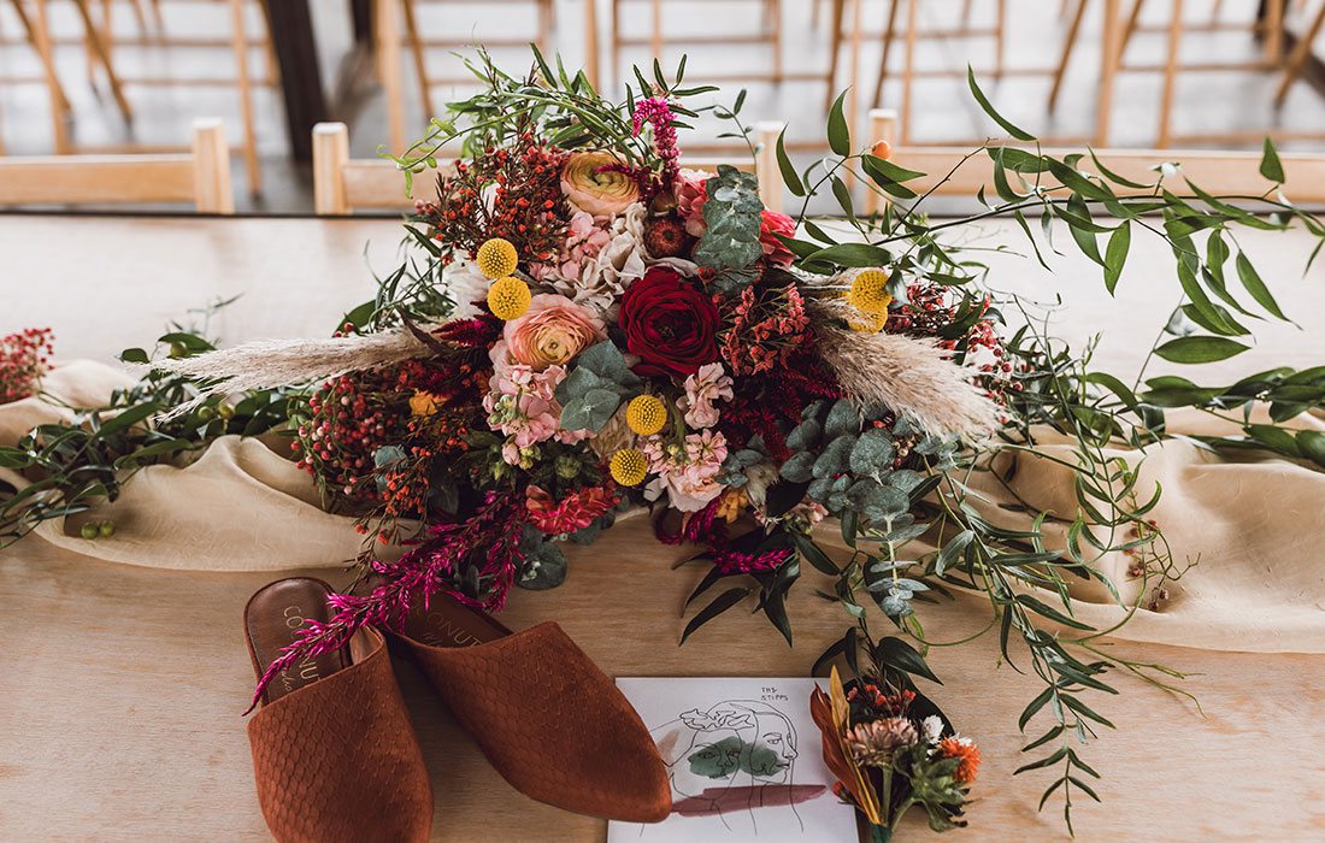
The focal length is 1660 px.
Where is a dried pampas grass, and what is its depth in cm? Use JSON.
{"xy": [289, 363], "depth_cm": 116.1}
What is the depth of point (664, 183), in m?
1.20
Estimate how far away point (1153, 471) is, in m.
1.31
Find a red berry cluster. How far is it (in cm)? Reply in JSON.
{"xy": [506, 205], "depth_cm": 117.5}
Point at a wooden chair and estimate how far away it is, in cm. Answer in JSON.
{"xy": [388, 183], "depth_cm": 174.8}
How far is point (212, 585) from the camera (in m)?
1.28
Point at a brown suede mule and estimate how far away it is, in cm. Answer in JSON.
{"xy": [542, 712], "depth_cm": 111.1}
